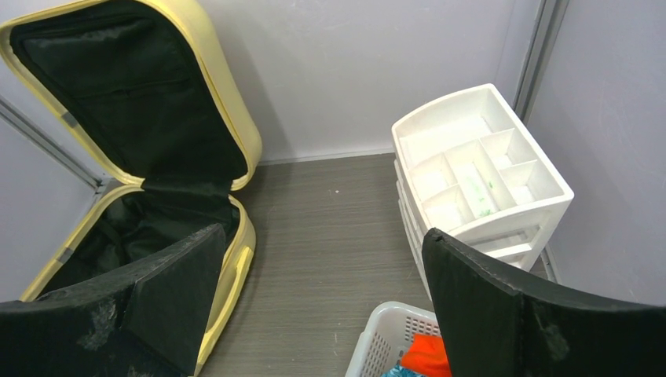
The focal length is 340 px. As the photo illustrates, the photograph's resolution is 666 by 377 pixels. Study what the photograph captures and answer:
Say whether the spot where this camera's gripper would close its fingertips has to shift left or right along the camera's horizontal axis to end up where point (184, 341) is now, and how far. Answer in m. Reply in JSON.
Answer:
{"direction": "left", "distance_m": 0.043}

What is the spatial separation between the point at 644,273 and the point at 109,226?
3.229ft

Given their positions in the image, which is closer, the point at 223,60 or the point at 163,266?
the point at 163,266

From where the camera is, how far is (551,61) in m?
0.60

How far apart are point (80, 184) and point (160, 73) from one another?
0.65 metres

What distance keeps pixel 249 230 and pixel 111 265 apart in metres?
0.37

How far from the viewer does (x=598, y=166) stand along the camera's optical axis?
0.48m

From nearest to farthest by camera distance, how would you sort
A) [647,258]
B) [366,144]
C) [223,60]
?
[647,258] < [223,60] < [366,144]

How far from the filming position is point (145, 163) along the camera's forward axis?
776mm

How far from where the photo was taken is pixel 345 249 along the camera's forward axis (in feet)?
2.34

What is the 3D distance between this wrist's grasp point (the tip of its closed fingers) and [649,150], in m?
0.44

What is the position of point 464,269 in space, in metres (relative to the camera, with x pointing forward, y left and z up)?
(0.103, -0.041, -0.023)

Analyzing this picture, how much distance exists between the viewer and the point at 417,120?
0.55 m

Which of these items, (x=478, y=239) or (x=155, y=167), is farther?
(x=155, y=167)

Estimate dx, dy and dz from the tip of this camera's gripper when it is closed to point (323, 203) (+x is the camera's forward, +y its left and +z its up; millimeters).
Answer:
(645, 10, -6)

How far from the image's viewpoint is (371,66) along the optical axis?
26.68 inches

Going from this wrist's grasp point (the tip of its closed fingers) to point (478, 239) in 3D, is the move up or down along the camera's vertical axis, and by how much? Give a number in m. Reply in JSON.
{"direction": "down", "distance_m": 0.045}

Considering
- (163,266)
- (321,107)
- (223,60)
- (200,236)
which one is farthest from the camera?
(321,107)

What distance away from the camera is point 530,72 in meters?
0.65

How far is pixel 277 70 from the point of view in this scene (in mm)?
696

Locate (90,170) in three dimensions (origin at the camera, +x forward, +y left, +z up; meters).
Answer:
(1.016, 0.719, 0.069)

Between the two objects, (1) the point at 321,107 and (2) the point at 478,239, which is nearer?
(2) the point at 478,239

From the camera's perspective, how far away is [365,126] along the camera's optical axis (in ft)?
2.64

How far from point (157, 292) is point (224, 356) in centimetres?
63.3

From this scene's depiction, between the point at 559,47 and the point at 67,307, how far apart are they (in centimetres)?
71.8

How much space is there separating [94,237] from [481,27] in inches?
36.35

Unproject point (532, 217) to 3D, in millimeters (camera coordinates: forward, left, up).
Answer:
(417, -251, -30)
